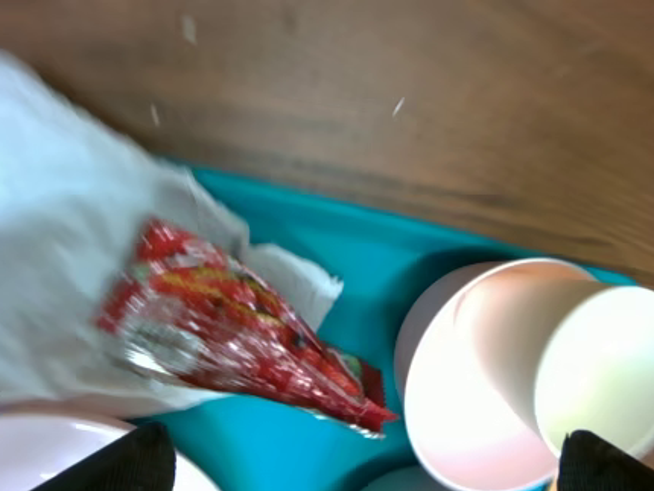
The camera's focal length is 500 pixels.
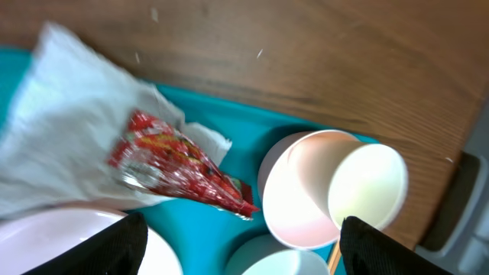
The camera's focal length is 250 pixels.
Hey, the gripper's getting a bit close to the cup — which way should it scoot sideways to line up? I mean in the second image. Right.
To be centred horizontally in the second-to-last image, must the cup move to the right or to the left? Left.
